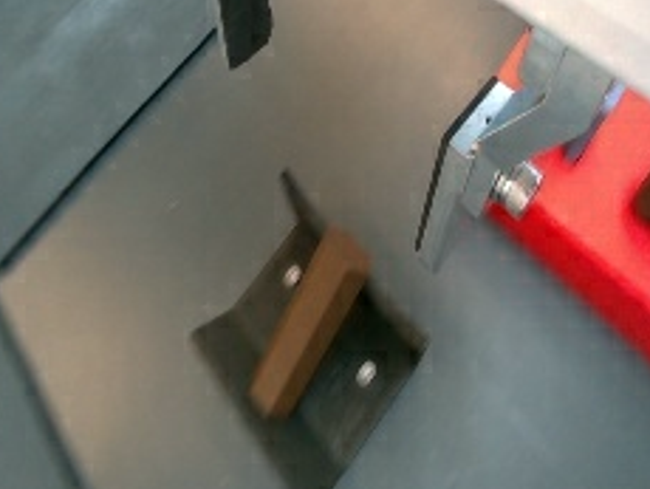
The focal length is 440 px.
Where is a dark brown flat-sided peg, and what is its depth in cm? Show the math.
Location: (337, 272)
Edges: (284, 314), (332, 338)
Size in the image = sqrt((332 - 284)^2 + (338 - 314)^2) = 54 px
Actual size: about 3.2 cm
Distance = focal length * actual size / size in the image = 440 * 3.2 / 54 = 26.1 cm
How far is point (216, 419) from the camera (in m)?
0.321
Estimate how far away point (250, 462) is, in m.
0.310
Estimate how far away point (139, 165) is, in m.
0.389
